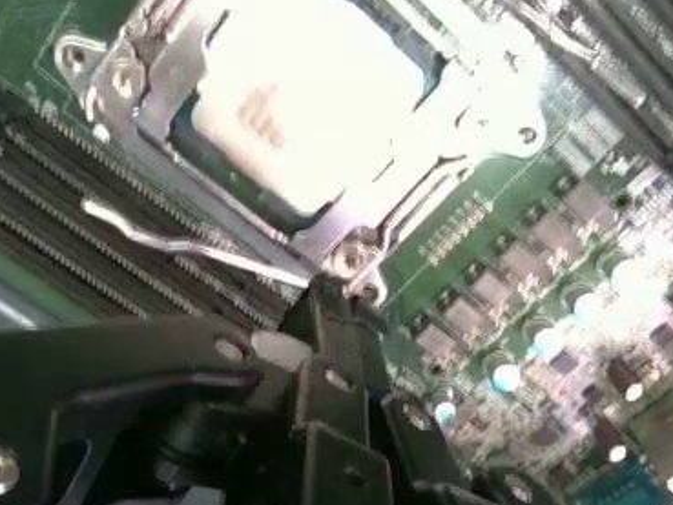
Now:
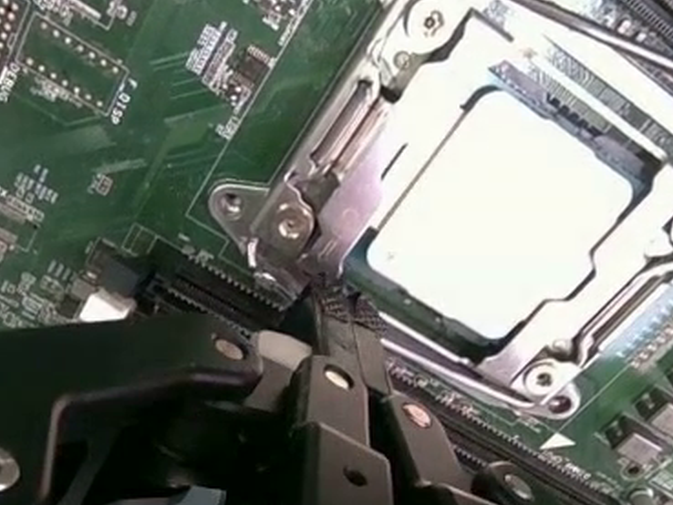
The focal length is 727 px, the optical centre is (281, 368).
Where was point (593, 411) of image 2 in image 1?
[399, 305]
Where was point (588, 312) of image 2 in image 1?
[390, 202]
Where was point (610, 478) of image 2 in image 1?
[414, 374]
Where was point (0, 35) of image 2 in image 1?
out of view
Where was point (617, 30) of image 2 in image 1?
out of view
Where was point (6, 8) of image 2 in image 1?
out of view
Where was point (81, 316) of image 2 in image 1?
out of view
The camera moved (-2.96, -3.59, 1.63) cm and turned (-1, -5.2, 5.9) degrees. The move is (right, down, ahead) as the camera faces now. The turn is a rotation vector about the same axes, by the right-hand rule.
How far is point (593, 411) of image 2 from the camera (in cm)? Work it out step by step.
Same point in image 1: (399, 305)
Lens distortion: small
Corrected for the turn = (399, 305) rotated by (1, 5.2, -5.9) degrees = (460, 275)
Disparity in y = 275 - 411 = -136 px
Pixels from centre = 275 - 368 = -93 px
Depth = (focal length * move down - pixels from centre * move ahead) / disparity = (727 * (-3.59) - (-93) * 1.63) / (-136) = (-2609.93 - (-151.59)) / (-136) = -2458.34 / (-136) = 18.1 cm
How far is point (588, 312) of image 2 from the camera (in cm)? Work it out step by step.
Same point in image 1: (390, 202)
Lens distortion: small
Corrected for the turn = (390, 202) rotated by (1, 5.2, -5.9) degrees = (440, 172)
Disparity in x = 440 - 588 = -148 px
Pixels from centre = 440 - 281 = 159 px
Depth = (focal length * move right - pixels from centre * move ahead) / disparity = (727 * (-2.96) - 159 * 1.63) / (-148) = (-2151.92 - 259.17) / (-148) = -2411.09 / (-148) = 16.3 cm
